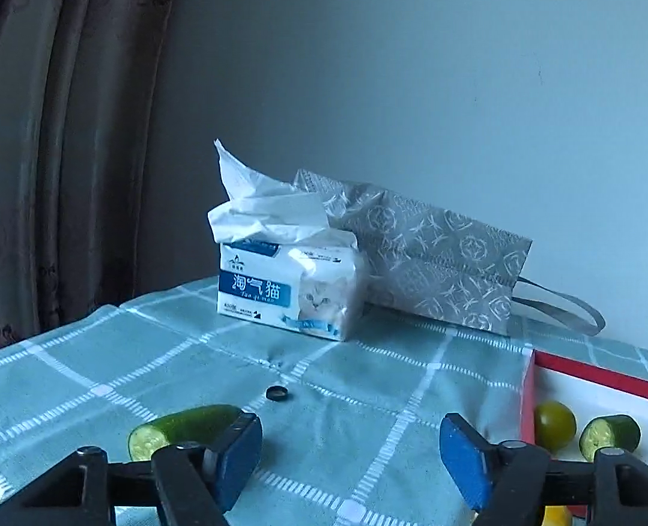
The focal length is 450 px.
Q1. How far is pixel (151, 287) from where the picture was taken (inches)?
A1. Roughly 42.1 in from the viewpoint.

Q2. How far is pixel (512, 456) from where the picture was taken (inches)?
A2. Roughly 3.6 in from the viewpoint.

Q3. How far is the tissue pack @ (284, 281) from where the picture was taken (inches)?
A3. Roughly 16.0 in from the viewpoint.

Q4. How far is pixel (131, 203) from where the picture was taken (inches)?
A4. Roughly 39.5 in from the viewpoint.

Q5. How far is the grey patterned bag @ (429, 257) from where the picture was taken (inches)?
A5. Roughly 20.1 in from the viewpoint.

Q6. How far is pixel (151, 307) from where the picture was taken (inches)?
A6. Roughly 16.4 in from the viewpoint.

